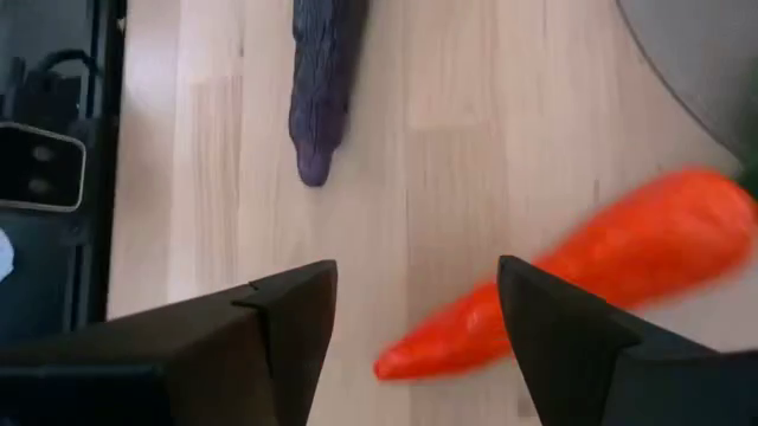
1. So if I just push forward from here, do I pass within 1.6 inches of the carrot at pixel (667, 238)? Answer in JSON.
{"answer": false}
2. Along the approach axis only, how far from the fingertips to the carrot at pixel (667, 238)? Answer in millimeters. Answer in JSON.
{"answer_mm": 27}
